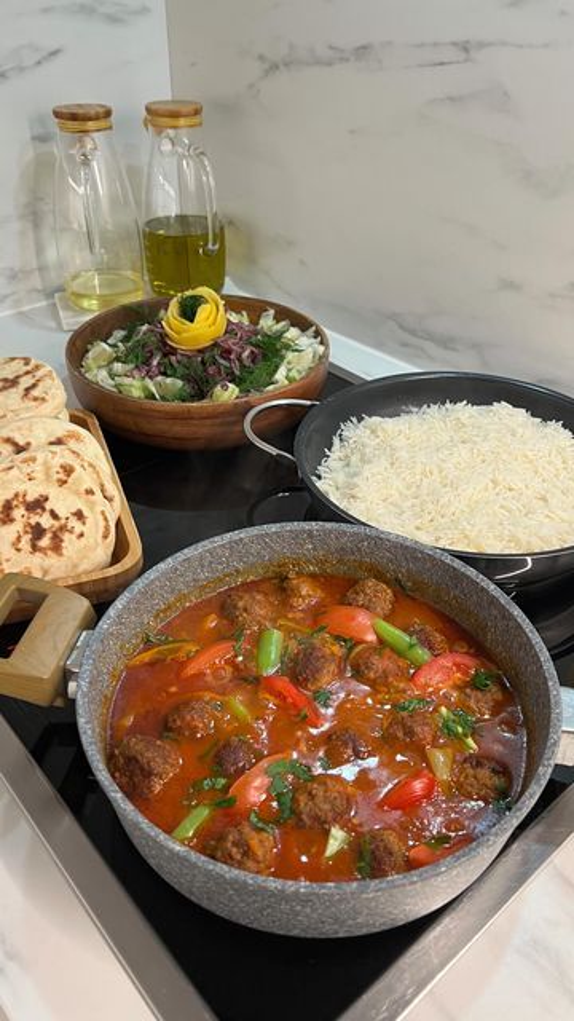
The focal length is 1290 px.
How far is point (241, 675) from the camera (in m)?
0.874
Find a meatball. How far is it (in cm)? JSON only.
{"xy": [144, 764], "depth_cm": 80.5}
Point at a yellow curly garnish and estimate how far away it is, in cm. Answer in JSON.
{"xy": [200, 323], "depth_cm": 121.8}
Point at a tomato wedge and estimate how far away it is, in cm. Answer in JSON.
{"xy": [445, 670], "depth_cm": 87.1}
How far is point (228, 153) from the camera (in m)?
1.461
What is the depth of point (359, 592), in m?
0.912
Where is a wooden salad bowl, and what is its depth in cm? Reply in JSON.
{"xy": [187, 413], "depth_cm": 112.5}
